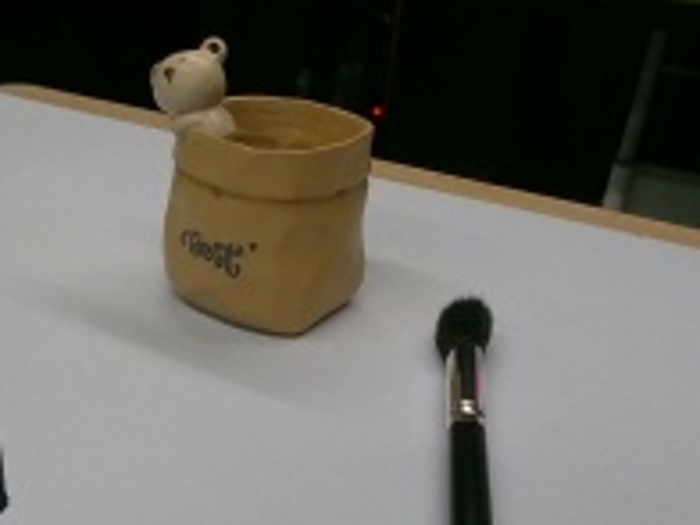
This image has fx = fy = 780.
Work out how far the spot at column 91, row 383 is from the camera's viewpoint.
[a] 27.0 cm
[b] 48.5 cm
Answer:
a
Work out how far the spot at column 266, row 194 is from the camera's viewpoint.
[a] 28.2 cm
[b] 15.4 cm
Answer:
a
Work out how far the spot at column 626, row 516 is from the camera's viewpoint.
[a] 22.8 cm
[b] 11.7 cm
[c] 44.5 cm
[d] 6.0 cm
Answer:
a
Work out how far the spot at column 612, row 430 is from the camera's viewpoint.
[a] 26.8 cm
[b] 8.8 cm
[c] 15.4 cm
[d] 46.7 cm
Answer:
a
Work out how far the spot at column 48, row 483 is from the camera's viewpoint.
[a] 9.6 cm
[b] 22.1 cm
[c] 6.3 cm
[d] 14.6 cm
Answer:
b
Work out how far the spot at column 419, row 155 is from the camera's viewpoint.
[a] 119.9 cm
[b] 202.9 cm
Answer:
b
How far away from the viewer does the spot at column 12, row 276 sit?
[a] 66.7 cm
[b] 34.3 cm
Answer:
b
